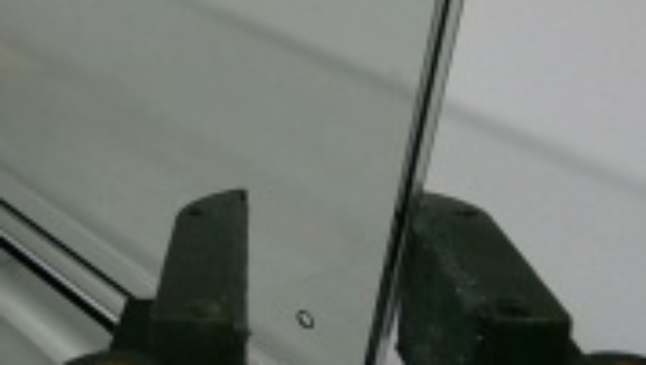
I'd like to know the distance between the spot at pixel (607, 315) and the spot at pixel (220, 319). [centimeters] Approximately 13.4 cm
Which of the two, the spot at pixel (600, 147) or the spot at pixel (220, 319), is further from the camera? The spot at pixel (600, 147)
Is the spot at pixel (479, 67) at a shallower depth than the spot at pixel (607, 315)? No
I'd like to know the distance between the spot at pixel (644, 96) and the spot at pixel (479, 67). [centimeters] Approximately 4.6 cm
Please determine how far apart the spot at pixel (505, 100) and the spot at pixel (476, 67) are. [centimeters] Approximately 1.7 cm
I need to know if the spot at pixel (476, 67) is closer than 20 cm to the camera. No
depth from camera for the spot at pixel (505, 100)
[centimeters] Approximately 23.5 cm
